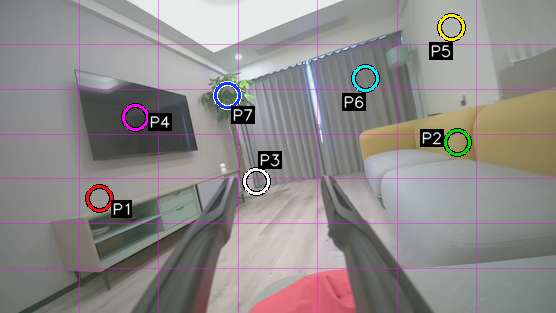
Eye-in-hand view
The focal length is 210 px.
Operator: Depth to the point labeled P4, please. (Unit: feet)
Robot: 6.6
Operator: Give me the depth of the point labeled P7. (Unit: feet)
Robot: 10.4
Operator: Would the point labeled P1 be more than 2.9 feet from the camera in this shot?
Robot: yes
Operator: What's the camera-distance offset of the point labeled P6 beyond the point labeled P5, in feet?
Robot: 5.2
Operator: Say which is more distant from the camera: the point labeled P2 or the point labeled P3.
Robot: point labeled P3
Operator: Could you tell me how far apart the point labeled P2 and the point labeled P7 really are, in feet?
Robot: 9.1
